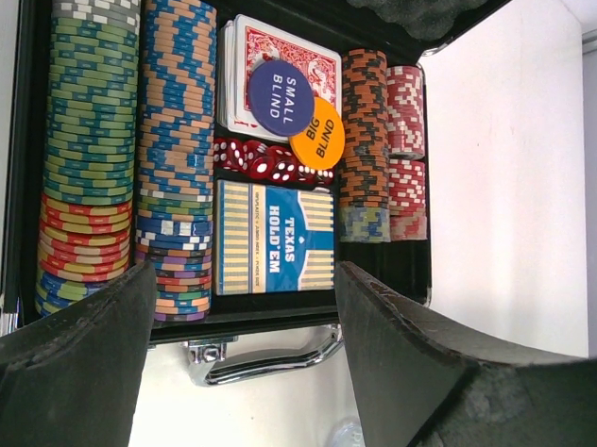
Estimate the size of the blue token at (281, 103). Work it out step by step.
Actual span ≈ 4.8 cm
Endpoints: (272, 60), (289, 135)
Span in pixels = √((289 - 272)² + (135 - 60)²) = 77 px
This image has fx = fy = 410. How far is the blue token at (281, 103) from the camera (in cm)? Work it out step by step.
Depth = focal length × actual span / span in pixels = 410 × 4.8 / 77 = 25.6 cm
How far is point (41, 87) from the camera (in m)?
0.180
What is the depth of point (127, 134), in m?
0.189
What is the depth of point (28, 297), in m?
0.172
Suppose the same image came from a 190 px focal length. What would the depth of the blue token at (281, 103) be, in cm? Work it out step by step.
Depth = focal length × actual span / span in pixels = 190 × 4.8 / 77 = 11.8 cm
